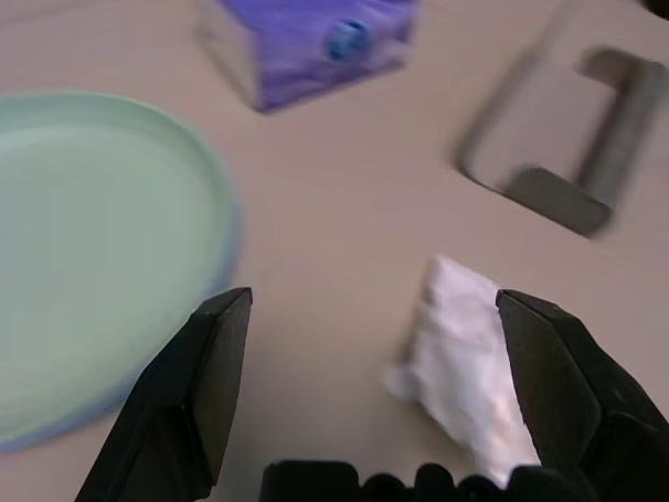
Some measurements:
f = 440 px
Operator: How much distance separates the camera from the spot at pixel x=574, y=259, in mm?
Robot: It's 227 mm away.
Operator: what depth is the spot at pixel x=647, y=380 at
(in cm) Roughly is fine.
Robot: Approximately 19 cm.
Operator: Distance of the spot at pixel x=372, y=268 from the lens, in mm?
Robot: Roughly 219 mm.
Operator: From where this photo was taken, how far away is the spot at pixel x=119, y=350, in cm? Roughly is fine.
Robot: Estimated at 18 cm.
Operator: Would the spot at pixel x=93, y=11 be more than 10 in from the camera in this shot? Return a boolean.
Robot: true
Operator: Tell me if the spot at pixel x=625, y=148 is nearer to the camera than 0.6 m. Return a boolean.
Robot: true
